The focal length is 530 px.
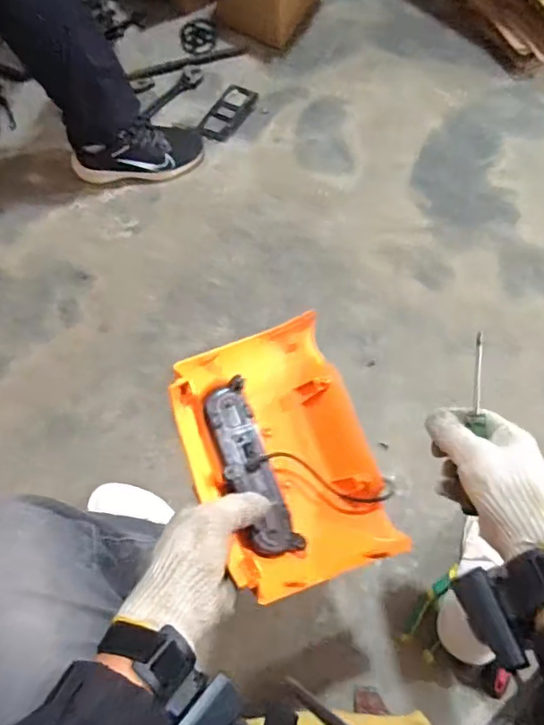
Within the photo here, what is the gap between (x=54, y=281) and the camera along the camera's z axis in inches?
39.69

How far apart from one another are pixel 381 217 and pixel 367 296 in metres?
0.17

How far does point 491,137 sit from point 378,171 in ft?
0.87

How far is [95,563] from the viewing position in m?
0.44

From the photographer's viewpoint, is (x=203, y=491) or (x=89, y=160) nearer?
(x=203, y=491)

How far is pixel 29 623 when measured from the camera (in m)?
0.36

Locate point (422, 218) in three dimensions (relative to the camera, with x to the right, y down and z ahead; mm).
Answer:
(295, -281, 1034)

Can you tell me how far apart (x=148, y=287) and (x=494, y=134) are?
78.5 centimetres

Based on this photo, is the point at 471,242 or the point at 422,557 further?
the point at 471,242

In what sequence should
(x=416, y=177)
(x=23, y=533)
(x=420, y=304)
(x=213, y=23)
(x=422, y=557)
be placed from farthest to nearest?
1. (x=213, y=23)
2. (x=416, y=177)
3. (x=420, y=304)
4. (x=422, y=557)
5. (x=23, y=533)

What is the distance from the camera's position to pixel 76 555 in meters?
0.43

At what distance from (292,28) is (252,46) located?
0.305 feet

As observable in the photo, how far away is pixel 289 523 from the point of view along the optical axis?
48.4 centimetres

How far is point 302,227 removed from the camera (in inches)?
40.30

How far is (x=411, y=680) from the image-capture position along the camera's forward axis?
2.507 ft

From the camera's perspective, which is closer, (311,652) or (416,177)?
(311,652)

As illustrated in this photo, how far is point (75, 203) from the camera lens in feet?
3.48

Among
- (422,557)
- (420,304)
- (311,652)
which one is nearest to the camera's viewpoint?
(311,652)

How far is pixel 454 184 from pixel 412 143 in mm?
125

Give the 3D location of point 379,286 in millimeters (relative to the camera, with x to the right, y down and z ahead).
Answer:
(198, -139, 971)

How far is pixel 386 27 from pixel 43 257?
92.2 centimetres

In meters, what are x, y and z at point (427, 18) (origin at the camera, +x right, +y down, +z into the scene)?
(0.357, -0.792, 1.217)

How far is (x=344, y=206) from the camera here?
3.379 ft
